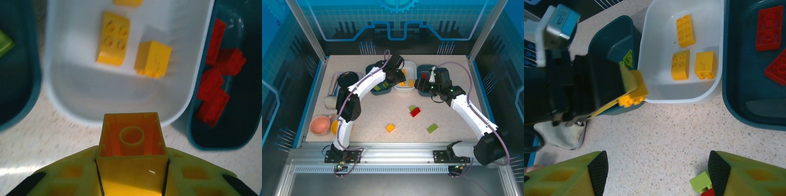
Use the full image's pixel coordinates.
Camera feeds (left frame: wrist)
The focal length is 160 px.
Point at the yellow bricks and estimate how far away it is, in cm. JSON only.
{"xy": [112, 39], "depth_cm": 18.5}
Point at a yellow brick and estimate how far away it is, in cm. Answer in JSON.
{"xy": [131, 137], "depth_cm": 9.3}
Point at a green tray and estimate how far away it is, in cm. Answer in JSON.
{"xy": [16, 81], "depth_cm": 16.8}
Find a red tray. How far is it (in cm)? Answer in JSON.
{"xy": [229, 135], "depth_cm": 28.3}
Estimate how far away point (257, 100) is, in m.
0.270
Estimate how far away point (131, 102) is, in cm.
23.4
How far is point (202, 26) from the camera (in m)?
0.185
